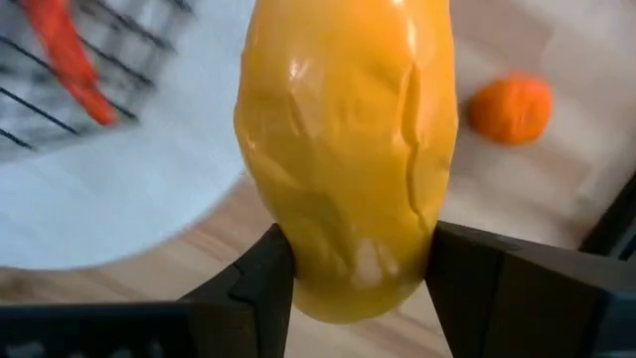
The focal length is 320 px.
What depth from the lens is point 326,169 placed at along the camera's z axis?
0.247ft

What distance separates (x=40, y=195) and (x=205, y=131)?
0.126 metres

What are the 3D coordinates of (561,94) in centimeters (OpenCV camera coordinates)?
(15.9, -5.7, 21.2)

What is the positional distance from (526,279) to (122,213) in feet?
0.803

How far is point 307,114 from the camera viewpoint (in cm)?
7.1

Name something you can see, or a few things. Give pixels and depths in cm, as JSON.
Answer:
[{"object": "yellow-orange mango", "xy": [342, 149], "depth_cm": 7.4}]

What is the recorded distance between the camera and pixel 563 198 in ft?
0.738

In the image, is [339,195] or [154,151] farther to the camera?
[154,151]

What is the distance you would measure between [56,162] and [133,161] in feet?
0.176

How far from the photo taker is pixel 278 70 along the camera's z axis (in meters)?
0.071

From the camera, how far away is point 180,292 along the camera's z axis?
0.782 feet

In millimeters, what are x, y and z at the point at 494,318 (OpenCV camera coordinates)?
(33, 27, 62)

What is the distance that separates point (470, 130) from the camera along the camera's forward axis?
0.217 meters

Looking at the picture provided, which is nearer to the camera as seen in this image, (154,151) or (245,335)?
(245,335)

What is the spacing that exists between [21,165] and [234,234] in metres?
0.152

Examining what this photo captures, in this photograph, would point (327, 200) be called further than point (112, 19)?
No

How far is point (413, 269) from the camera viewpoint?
0.307 ft

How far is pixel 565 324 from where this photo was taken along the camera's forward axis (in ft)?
0.151
